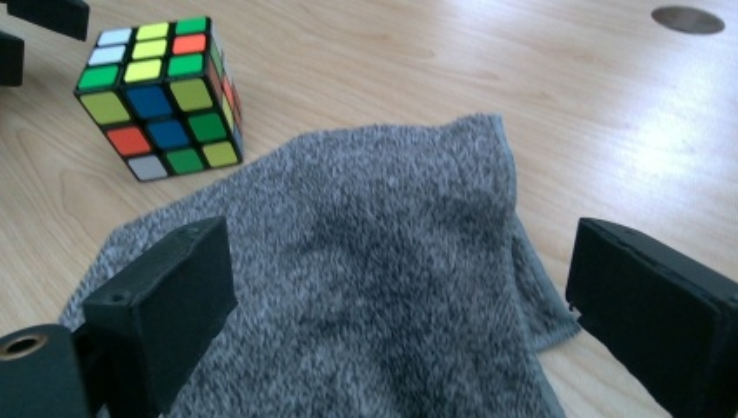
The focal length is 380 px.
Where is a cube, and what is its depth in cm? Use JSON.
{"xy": [161, 96], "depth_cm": 16.6}
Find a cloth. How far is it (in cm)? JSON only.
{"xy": [375, 262], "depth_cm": 14.0}
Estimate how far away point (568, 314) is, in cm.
14.6
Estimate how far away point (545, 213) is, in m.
0.182
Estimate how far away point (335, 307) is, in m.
0.139
